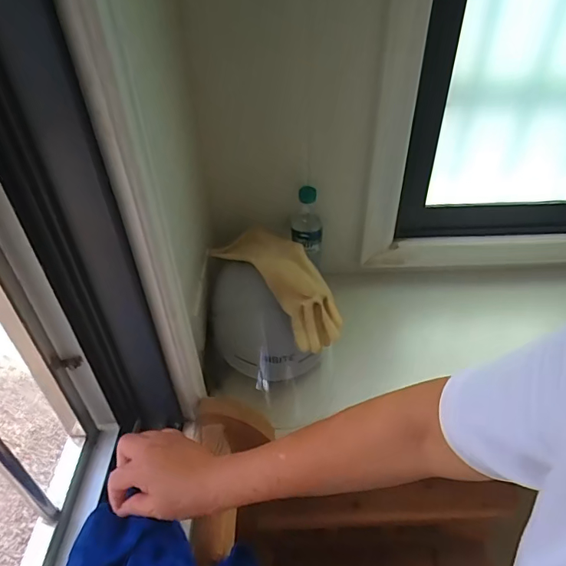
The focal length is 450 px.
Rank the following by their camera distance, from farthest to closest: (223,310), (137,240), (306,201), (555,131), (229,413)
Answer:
1. (555,131)
2. (306,201)
3. (223,310)
4. (229,413)
5. (137,240)

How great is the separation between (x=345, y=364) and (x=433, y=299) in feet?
0.750

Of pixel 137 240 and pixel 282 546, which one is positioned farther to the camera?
pixel 282 546

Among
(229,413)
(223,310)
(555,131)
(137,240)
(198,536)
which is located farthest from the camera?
(555,131)

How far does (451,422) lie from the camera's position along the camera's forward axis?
0.344m

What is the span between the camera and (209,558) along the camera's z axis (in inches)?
20.23

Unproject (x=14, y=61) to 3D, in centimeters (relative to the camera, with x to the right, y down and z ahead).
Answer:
(-18.8, -15.5, 31.8)

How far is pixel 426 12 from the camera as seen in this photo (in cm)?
59.9

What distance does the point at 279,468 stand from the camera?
1.433ft

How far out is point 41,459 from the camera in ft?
5.550

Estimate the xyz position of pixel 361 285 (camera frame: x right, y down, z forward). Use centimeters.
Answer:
(16.4, 0.6, 95.1)

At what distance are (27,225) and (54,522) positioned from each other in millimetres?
360

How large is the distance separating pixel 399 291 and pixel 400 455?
1.931ft

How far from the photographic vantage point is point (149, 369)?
1.855 feet

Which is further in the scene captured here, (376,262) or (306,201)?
(376,262)

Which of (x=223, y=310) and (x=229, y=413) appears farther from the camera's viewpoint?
(x=223, y=310)

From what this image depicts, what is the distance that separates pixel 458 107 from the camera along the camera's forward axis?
80.2 cm

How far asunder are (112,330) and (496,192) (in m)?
0.923

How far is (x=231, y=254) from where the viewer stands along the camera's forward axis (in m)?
0.751

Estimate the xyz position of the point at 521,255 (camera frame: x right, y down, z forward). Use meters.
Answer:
(0.493, -0.056, 0.938)

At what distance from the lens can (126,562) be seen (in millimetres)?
477

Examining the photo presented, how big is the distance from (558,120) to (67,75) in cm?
91.7

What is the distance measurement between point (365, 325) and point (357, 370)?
0.298 ft
